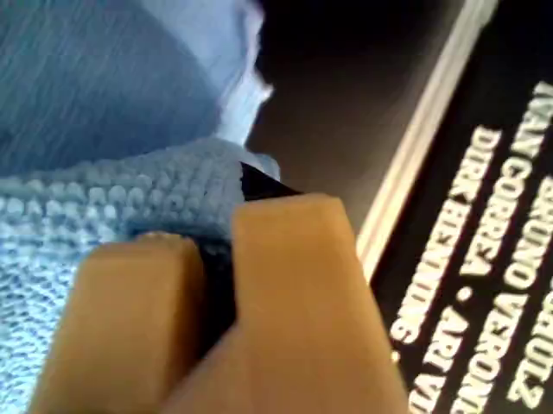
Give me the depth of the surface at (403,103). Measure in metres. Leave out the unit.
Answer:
0.523
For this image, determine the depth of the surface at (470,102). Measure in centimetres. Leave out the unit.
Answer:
54.7
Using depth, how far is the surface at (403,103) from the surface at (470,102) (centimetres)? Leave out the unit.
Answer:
9.5
